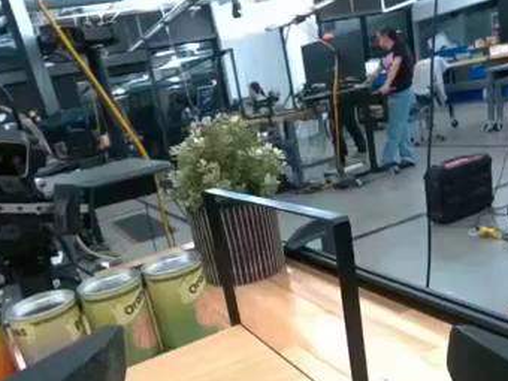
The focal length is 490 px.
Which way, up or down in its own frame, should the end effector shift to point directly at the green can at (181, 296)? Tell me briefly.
It's down in the gripper's frame.
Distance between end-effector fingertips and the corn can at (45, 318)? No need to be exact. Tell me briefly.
Looks like 376 millimeters.
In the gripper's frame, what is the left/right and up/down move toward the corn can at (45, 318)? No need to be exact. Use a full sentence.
It's 192 millimeters to the left and 145 millimeters down in the gripper's frame.
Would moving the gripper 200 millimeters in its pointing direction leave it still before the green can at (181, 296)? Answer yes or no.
yes
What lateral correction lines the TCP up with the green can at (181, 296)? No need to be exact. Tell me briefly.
Roughly 80 millimeters to the left.
